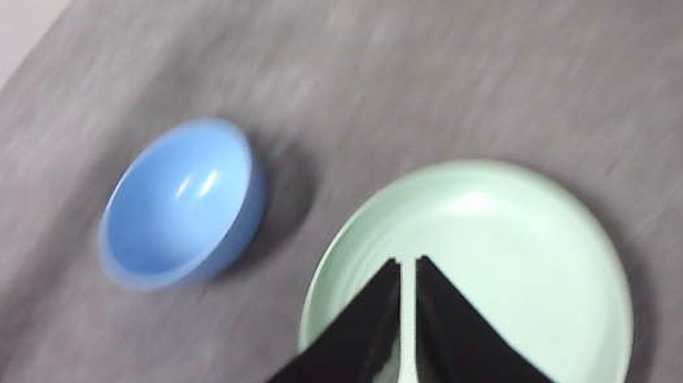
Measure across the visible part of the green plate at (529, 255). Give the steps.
Physical size ≈ 18.7 cm
Edges: (334, 239), (631, 310)
Apparent size = √((631 - 334)² + (310 - 239)²) = 305 px
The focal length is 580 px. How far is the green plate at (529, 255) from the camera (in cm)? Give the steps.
Distance = focal length · physical size / apparent size = 580 · 18.7 / 305 = 35.6 cm
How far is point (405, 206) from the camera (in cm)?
40.2
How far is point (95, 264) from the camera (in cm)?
51.7
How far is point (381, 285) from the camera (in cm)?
10.7
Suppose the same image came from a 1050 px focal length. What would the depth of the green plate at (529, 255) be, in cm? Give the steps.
Distance = focal length · physical size / apparent size = 1050 · 18.7 / 305 = 64.4 cm
